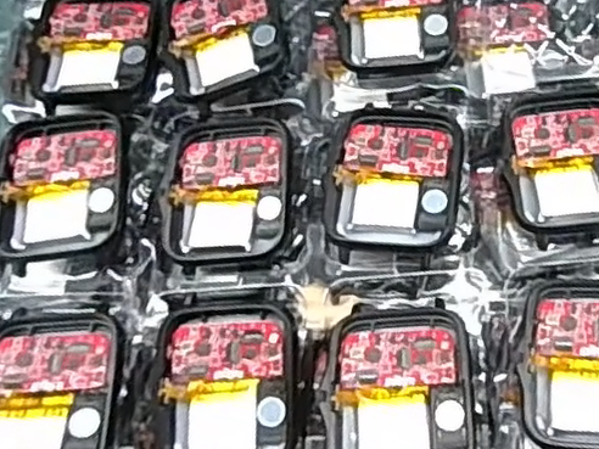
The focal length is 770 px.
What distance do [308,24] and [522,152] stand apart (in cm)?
8.3

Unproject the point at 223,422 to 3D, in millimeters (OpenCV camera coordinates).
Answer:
(-19, 52, 221)

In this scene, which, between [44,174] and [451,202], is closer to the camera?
[451,202]

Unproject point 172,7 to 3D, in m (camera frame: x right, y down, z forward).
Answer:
(-0.040, -0.070, 0.254)

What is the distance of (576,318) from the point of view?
202 millimetres

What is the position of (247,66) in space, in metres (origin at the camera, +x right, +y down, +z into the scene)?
(-0.016, -0.049, 0.243)

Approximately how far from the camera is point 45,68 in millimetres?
262

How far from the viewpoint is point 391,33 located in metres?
0.240

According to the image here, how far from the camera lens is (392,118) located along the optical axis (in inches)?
9.03

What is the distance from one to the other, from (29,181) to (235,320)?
0.254ft

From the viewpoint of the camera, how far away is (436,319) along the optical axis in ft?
0.694

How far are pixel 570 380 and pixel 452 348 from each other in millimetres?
32

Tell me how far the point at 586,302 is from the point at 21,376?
15.2 cm

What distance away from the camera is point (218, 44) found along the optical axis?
248 mm

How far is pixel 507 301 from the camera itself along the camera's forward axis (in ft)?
0.699

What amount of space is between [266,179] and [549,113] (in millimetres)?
87

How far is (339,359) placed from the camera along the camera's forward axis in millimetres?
212

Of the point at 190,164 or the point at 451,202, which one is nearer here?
the point at 451,202

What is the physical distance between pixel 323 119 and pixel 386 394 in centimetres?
8.2

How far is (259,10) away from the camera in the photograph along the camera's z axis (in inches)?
9.70
